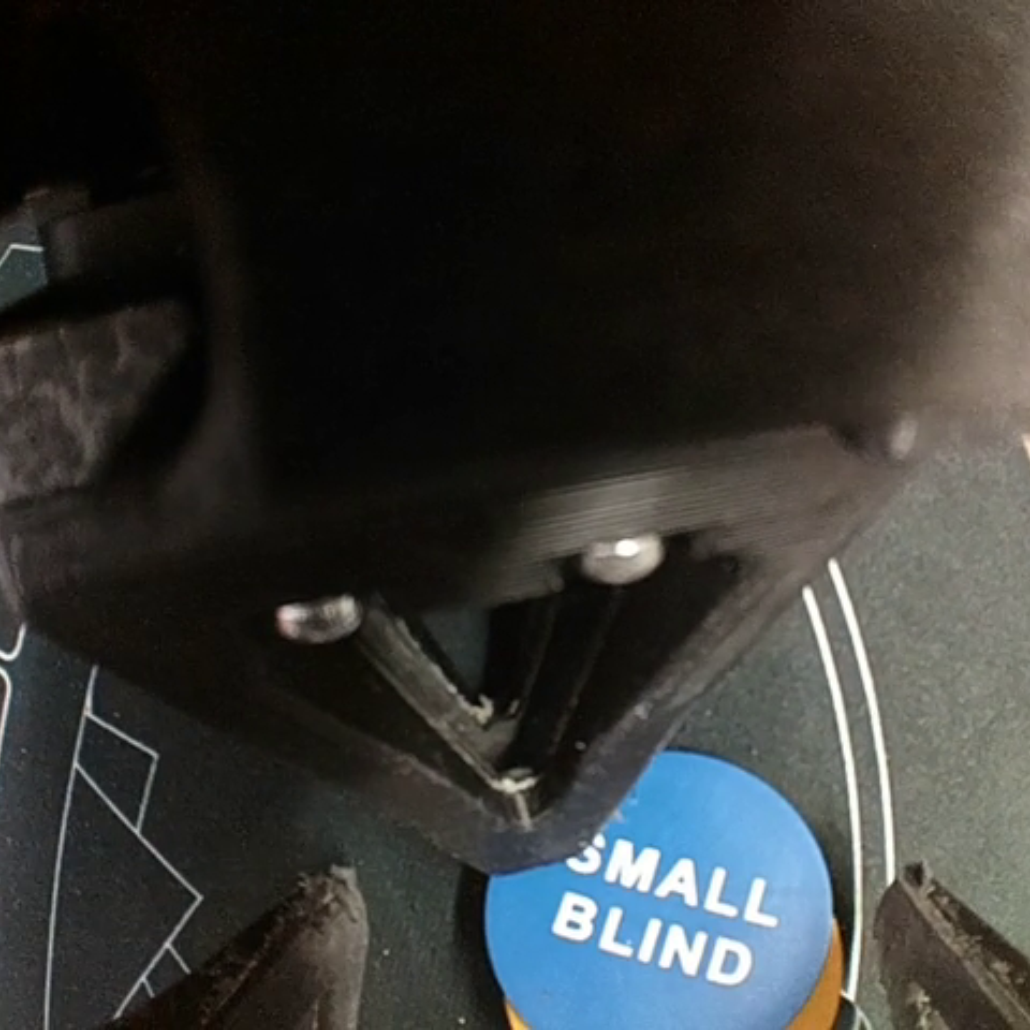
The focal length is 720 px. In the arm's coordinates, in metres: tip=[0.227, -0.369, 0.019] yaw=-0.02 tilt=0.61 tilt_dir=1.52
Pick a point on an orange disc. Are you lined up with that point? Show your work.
Orange disc: pixel (833, 986)
Spot straight below the gripper: (619, 906)
Error right in the image ≈ 0.031 m
Error up in the image ≈ -0.014 m
Image right, in the arm's axes = (cos(yaw), sin(yaw)) = (cos(-0.02), sin(-0.02)) = (1.000, -0.020)
Image up, in the arm's axes = (-sin(yaw), cos(yaw)) = (0.020, 1.000)
Move = error right × image right + error up × image up = 0.031 × (1.000, -0.020) + (-0.014) × (0.020, 1.000) = (0.031, -0.015) m
New position = tip + move = (0.227, -0.369) + (0.031, -0.015) = (0.258, -0.384) m
Length of the move = √(0.031² + (-0.015)²) = 0.034 m
Lined up (within 0.02 m)? 0.034 ≥ 0.02, so no
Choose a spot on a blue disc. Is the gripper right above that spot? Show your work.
Blue disc: pixel (661, 904)
Spot straight below the gripper: (619, 906)
Error right in the image ≈ 0.006 m
Error up in the image ≈ 0.001 m
Image right, in the arm's axes = (cos(yaw), sin(yaw)) = (cos(-0.02), sin(-0.02)) = (1.000, -0.020)
Image up, in the arm's axes = (-sin(yaw), cos(yaw)) = (0.020, 1.000)
Move = error right × image right + error up × image up = 0.006 × (1.000, -0.020) + 0.001 × (0.020, 1.000) = (0.006, 0.001) m
New position = tip + move = (0.227, -0.369) + (0.006, 0.001) = (0.233, -0.368) m
Length of the move = √(0.006² + 0.001²) = 0.006 m
Lined up (within 0.02 m)? 0.006 < 0.02, so yes
